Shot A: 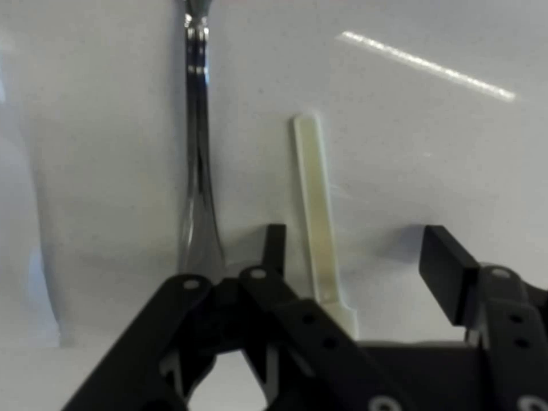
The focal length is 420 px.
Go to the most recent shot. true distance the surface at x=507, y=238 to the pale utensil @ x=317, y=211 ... 3.2 inches
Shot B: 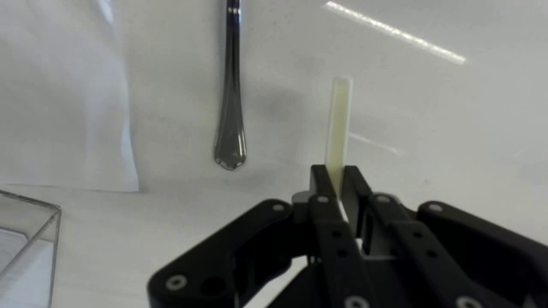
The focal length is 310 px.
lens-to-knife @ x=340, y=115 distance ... 6.2 inches
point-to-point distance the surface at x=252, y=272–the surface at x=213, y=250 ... 0.8 inches
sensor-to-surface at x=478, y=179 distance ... 8.4 inches
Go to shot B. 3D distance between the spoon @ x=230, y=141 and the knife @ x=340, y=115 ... 2.8 inches
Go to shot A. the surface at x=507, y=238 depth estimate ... 6.8 inches
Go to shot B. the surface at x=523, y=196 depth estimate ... 8.8 inches
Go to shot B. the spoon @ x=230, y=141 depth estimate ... 7.6 inches
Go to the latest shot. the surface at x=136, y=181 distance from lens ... 8.1 inches
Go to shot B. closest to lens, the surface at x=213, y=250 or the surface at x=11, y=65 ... the surface at x=213, y=250
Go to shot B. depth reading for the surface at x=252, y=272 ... 4.2 inches
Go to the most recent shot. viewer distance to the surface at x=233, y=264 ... 3.7 inches
